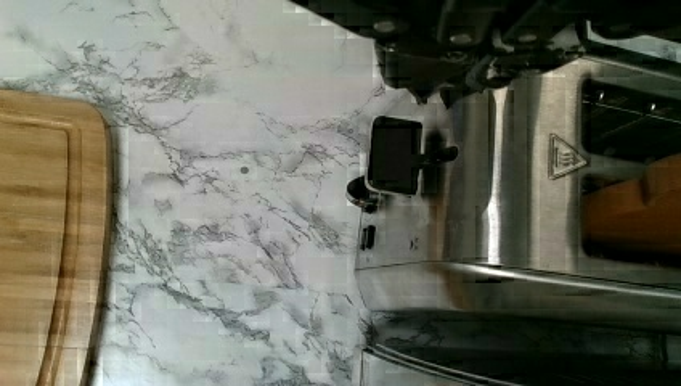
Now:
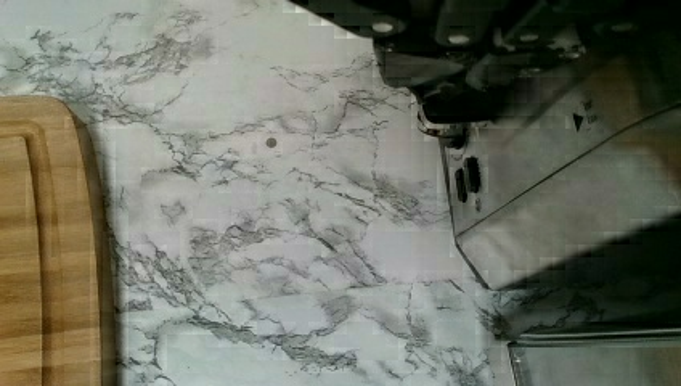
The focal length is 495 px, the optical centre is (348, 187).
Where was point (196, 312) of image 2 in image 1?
[165, 282]
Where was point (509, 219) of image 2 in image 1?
[380, 276]
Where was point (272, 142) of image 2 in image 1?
[245, 170]
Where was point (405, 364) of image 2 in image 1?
[301, 345]
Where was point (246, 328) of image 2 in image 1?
[198, 300]
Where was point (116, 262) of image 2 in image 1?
[115, 234]
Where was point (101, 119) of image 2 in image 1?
[122, 125]
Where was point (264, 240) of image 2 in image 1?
[223, 241]
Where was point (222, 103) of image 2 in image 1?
[214, 132]
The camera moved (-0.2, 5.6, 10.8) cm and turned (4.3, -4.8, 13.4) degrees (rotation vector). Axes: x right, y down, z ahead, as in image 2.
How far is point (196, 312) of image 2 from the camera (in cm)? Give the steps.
Match in image 1: (165, 282)
Lens distortion: small
Corrected for the turn = (165, 282) rotated by (-4.3, 4.8, -13.4) degrees = (238, 353)
Shift in x = 238 - 196 = 42 px
Pixels from centre = 238 - 348 = -110 px
Depth = (focal length * move right - pixels from centre * move ahead) / shift = (495 * (-0.2) - (-110) * 10.8) / 42 = (-99 - (-1188)) / 42 = 1089 / 42 = 25.9 cm
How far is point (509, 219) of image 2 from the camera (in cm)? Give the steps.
Match in image 1: (380, 276)
Lens distortion: small
Corrected for the turn = (380, 276) rotated by (-4.3, 4.8, -13.4) degrees = (447, 301)
Shift in y = 301 - 219 = 82 px
Pixels from centre = 301 - 187 = 114 px
Depth = (focal length * move down - pixels from centre * move ahead) / shift = (495 * 5.6 - 114 * 10.8) / 82 = (2772 - 1231.2) / 82 = 1540.8 / 82 = 18.8 cm
